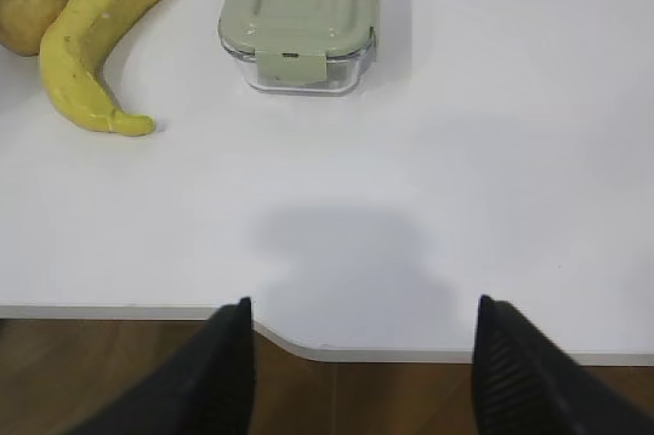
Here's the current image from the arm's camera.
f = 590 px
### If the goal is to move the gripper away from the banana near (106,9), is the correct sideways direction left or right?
Right.

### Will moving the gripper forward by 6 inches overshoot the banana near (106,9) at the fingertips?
No.

